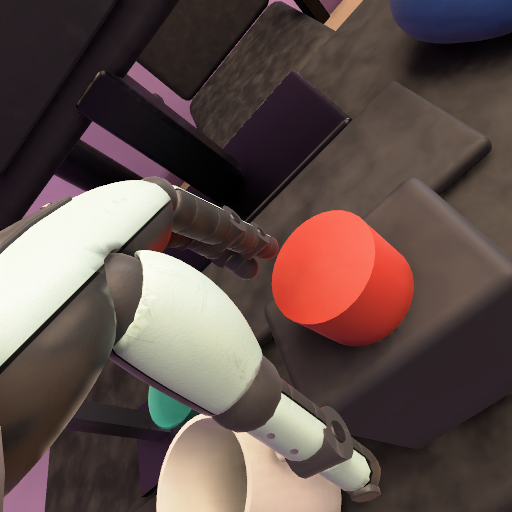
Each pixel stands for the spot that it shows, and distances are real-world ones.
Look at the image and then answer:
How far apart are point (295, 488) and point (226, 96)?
1.216 metres

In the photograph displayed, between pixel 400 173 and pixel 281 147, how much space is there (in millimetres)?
201

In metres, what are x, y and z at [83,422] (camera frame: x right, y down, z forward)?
(-0.180, 0.173, 0.414)

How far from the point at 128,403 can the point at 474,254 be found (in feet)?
1.756

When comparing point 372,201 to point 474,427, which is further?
point 372,201

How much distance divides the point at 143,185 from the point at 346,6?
237.1cm

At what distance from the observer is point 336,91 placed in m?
0.543

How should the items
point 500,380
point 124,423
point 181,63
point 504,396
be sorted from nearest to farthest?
point 500,380
point 504,396
point 124,423
point 181,63

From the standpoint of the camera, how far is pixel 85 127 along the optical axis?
473 mm

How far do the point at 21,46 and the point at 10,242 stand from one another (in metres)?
0.422

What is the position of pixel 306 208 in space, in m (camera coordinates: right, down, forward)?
(0.058, -0.055, 0.458)

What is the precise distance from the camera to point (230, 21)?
1.351m

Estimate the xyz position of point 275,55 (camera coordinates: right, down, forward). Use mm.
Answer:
(57, -587, 1166)

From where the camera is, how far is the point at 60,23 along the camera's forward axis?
0.386 metres

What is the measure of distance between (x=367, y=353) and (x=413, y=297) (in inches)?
1.43

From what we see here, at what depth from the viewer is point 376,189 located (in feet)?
1.308

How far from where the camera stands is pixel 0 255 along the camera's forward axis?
0.213ft

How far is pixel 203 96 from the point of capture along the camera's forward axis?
4.640 ft

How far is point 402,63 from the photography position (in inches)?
18.75

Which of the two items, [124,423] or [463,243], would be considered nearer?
[463,243]

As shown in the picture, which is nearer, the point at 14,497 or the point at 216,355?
the point at 216,355

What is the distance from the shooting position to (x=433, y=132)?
14.93 inches

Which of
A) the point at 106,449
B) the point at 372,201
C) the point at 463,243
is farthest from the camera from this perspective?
the point at 106,449
